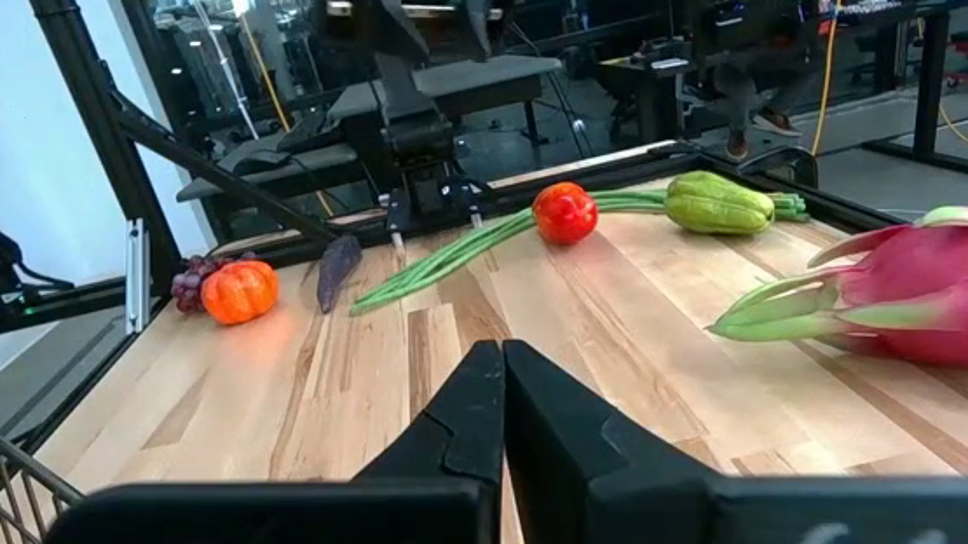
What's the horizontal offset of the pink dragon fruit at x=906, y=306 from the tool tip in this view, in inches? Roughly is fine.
right 9
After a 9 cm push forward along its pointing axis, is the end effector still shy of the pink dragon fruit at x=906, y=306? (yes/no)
yes
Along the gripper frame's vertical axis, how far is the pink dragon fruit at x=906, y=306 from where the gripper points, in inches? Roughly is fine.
down 3
